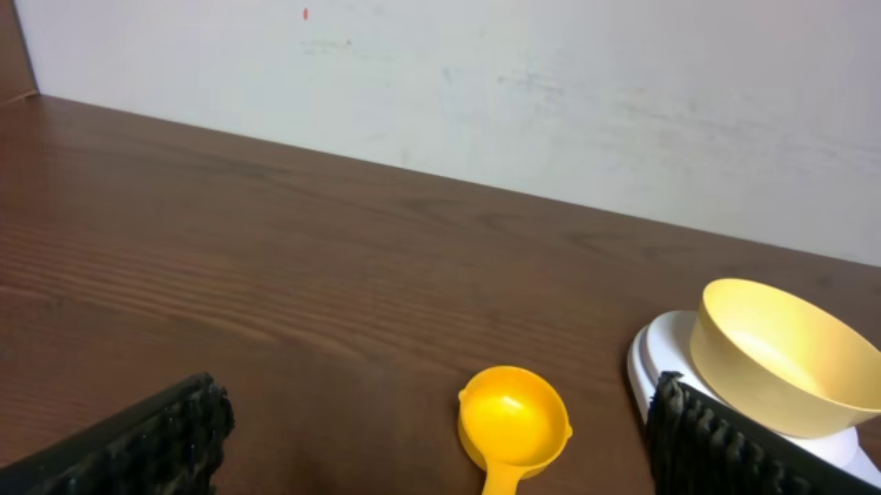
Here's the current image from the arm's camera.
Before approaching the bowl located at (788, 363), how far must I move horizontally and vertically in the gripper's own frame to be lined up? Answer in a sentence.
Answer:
Shift 25.7 cm right and 15.1 cm down.
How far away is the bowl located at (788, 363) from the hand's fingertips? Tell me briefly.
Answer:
35.3 cm from the fingertips.
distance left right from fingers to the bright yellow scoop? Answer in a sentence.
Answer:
It comes to 4.6 cm right.
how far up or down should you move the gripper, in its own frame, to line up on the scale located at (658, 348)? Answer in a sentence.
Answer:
It's 13.4 cm down in the gripper's frame.
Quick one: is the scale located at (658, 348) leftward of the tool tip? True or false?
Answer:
False
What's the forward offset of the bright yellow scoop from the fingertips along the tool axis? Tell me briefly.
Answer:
Roughly 13.3 cm ahead of the tips.
